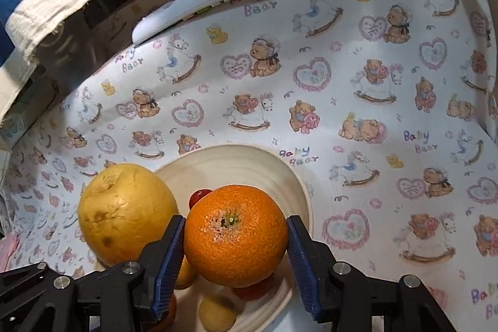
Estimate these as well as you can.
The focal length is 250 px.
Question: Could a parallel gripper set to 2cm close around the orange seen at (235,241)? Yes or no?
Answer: no

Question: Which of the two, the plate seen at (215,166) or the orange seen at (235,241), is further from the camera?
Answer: the plate

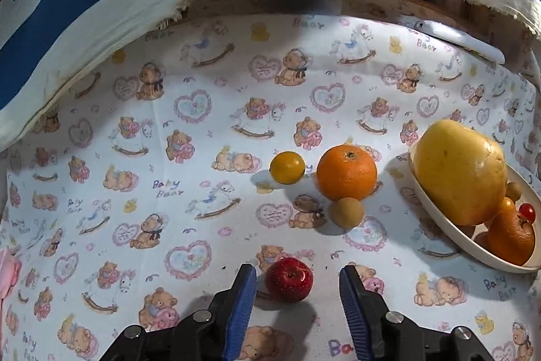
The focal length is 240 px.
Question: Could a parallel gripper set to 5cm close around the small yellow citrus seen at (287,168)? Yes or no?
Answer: yes

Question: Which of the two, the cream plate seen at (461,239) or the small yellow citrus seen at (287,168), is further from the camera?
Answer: the small yellow citrus

